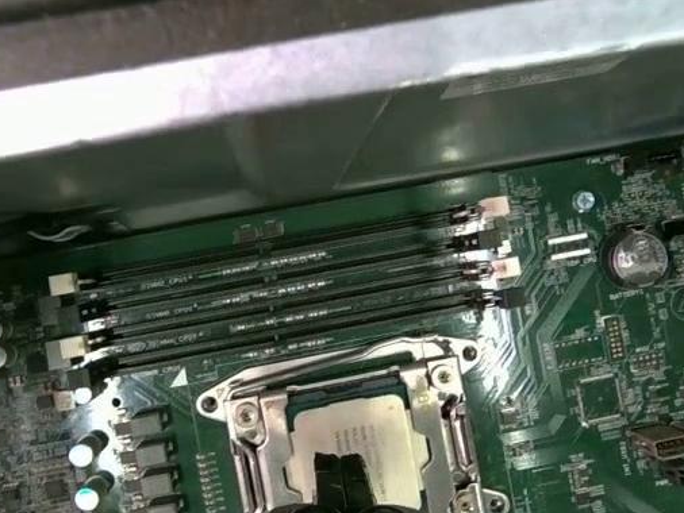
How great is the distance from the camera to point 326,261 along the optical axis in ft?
0.621

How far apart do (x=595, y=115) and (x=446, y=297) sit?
0.078 m

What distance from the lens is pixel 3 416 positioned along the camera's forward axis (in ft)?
0.582

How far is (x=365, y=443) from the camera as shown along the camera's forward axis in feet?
0.600

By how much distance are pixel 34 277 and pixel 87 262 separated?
19mm

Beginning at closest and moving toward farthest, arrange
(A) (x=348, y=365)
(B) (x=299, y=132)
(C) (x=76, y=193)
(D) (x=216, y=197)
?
(B) (x=299, y=132), (C) (x=76, y=193), (D) (x=216, y=197), (A) (x=348, y=365)

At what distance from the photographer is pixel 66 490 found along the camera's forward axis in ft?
0.586

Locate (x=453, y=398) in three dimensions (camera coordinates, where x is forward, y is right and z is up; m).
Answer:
(0.189, 0.039, -0.050)

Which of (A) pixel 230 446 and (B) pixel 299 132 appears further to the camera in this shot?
(A) pixel 230 446

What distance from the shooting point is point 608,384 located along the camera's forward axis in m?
0.201

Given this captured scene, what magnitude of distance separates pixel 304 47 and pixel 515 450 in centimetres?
18.9

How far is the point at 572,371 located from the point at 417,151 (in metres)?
0.110

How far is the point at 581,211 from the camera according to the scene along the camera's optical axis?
7.91 inches

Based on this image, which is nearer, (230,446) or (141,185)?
(141,185)

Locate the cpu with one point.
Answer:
[371, 454]

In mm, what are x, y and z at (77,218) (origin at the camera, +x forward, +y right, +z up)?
(159, -81, 12)

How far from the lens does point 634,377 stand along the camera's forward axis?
20.2cm

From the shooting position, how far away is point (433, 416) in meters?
0.187
